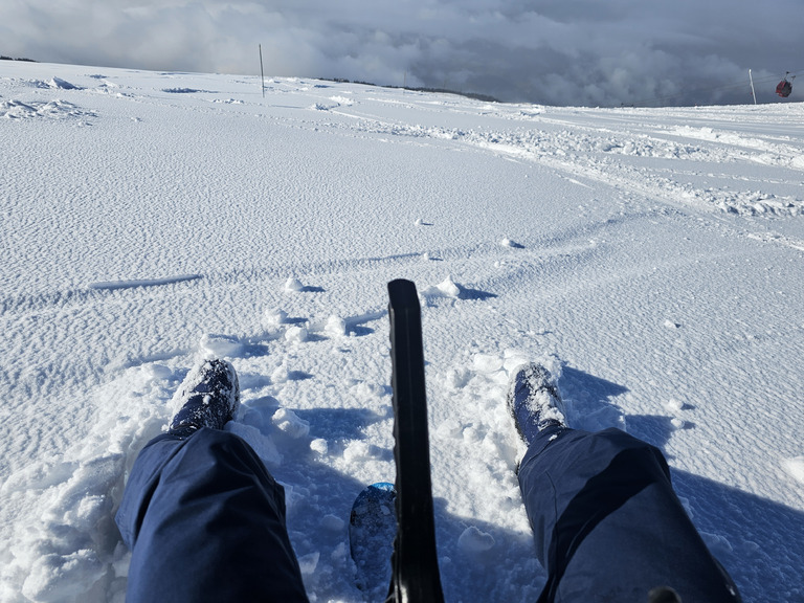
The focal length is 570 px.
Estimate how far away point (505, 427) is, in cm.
133.8
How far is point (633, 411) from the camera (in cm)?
144.1
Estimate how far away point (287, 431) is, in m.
1.27
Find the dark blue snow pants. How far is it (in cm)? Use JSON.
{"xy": [613, 521], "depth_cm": 84.5}
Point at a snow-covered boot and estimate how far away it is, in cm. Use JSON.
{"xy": [534, 401], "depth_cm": 128.7}
